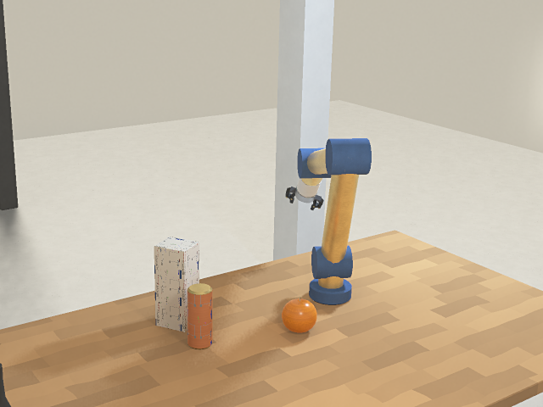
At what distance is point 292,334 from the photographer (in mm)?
1854

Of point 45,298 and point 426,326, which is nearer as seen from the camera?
point 426,326

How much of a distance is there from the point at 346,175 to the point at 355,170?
1.11 inches

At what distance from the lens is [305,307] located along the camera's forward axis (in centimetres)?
183.4

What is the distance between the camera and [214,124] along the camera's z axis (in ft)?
22.475

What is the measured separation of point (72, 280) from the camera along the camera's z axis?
376.3 centimetres

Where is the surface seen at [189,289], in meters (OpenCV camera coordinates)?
(-0.172, 0.181, 1.748)

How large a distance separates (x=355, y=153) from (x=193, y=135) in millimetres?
4761

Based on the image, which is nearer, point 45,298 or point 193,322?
point 193,322

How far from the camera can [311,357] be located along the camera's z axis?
1757 mm

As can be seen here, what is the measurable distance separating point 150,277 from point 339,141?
2180 millimetres

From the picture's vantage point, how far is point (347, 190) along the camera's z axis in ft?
6.065

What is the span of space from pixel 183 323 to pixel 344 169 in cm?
49.3

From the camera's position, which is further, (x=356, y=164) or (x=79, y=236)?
(x=79, y=236)

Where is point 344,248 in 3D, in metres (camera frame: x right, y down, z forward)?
(0.171, 0.105, 1.964)

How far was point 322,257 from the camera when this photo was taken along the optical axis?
1.983 m

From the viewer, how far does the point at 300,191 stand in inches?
90.78

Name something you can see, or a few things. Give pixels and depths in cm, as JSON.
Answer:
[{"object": "can", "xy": [199, 316], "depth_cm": 174.9}]
